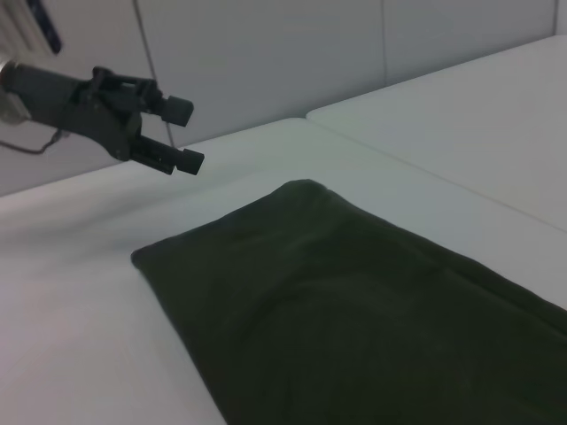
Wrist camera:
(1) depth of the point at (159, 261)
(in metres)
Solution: roughly 0.489 m
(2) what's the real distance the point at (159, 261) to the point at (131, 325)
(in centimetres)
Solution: roughly 8.2 cm
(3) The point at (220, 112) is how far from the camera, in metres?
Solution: roughly 0.797 m
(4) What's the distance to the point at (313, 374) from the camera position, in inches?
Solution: roughly 13.5 in
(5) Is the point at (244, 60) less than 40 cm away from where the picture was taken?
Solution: no
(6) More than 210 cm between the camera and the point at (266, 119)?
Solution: no
